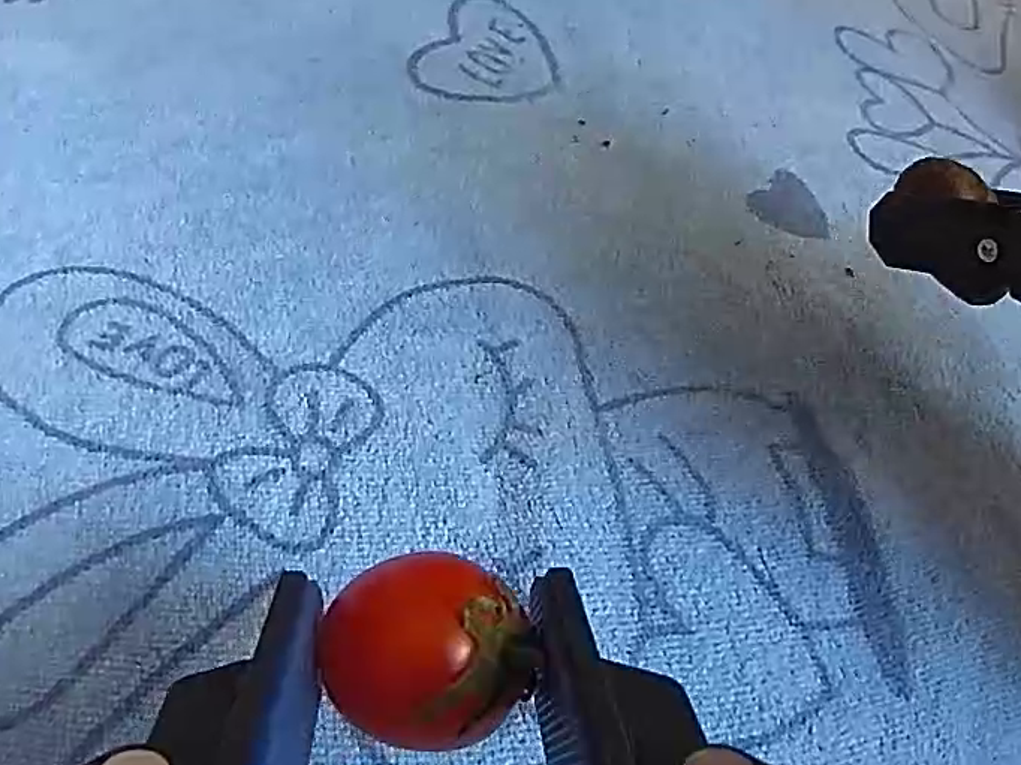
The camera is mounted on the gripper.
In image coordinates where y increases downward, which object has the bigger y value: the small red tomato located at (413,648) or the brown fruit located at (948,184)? The small red tomato.
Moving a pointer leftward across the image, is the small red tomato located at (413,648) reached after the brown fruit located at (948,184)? Yes.
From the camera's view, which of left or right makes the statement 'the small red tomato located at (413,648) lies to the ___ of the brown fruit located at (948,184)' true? Left.
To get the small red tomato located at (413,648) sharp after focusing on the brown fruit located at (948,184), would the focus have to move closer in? Yes.
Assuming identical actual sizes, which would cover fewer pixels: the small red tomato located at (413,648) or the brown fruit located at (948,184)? The brown fruit.
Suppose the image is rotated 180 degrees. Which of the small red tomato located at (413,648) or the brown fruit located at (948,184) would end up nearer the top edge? The small red tomato.
